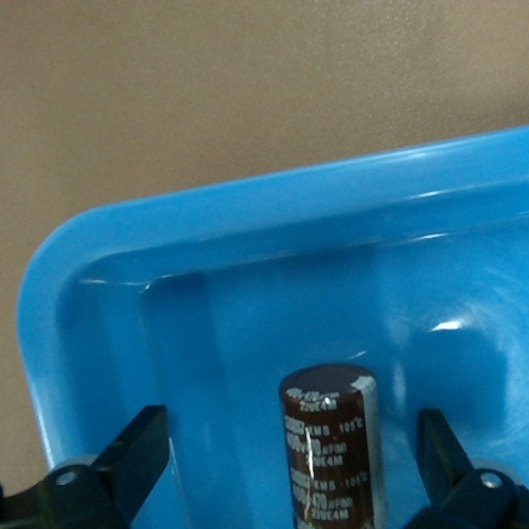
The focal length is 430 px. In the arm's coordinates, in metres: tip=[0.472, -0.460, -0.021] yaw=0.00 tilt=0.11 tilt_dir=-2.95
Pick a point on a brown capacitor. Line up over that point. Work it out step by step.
Brown capacitor: at (332, 445)
Spot straight below the gripper: (293, 430)
Error right in the picture: about 0.019 m
Error up in the picture: about 0.018 m (measured in the arm's xy plane; from this camera angle, the point appears below the landing spot)
Picture right, in the arm's axes = (cos(yaw), sin(yaw)) = (cos(0.00), sin(0.00)) = (1.000, 0.000)
Picture up, in the arm's axes = (-sin(yaw), cos(yaw)) = (0.000, 1.000)
Move = error right * picture right + error up * picture up = 0.019 * (1.000, 0.000) + 0.018 * (0.000, 1.000) = (0.019, 0.018) m
Goal = tip + move = (0.472, -0.460) + (0.019, 0.018) = (0.491, -0.442) m
Length of the move = sqrt(0.019^2 + 0.018^2) = 0.026 m
Lined up before the move (within 0.02 m)? 0.026 >= 0.02, so no
